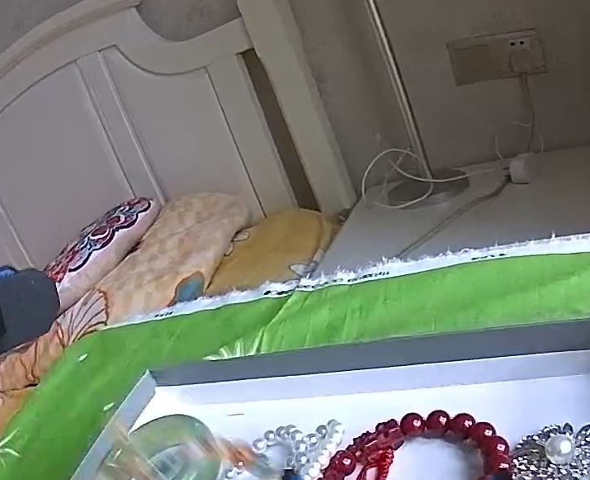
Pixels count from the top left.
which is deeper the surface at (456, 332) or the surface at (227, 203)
the surface at (227, 203)

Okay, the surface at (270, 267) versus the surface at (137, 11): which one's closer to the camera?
the surface at (270, 267)

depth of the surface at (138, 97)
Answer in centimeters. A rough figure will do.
110 cm

